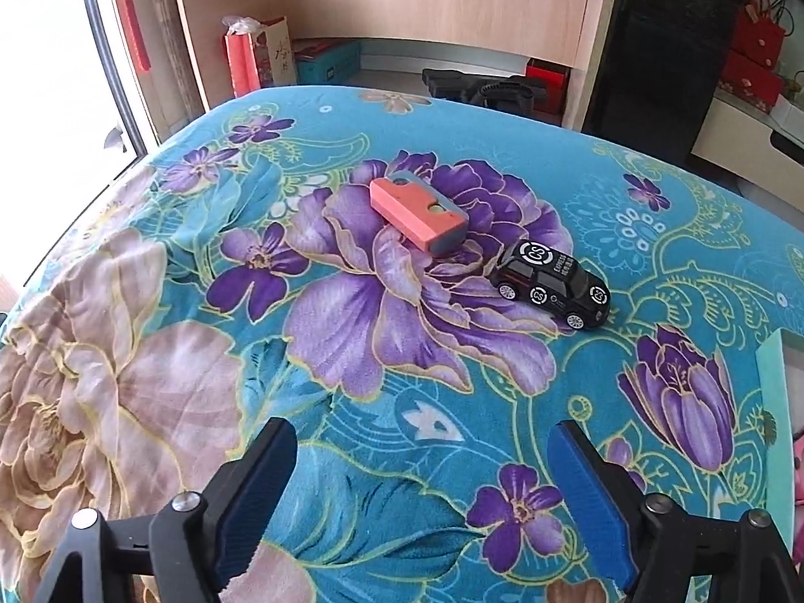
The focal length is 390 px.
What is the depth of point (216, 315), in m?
0.21
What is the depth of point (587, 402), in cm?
18.6
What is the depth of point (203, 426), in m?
0.17
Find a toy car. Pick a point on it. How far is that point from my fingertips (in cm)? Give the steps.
Where the fingertips would meet: pixel (418, 418), depth: about 13.1 cm
Toy car: pixel (530, 271), depth: about 20.7 cm
Forward = object depth - fingertip depth = 20.7 - 13.1 = 7.6 cm
Right of the fingertips: about 6.1 cm
Down from the fingertips: about -5.9 cm
Distance = sqrt(forward^2 + right^2 + down^2) = sqrt(7.6^2 + 6.1^2 + (-5.9)^2) = 11.4 cm
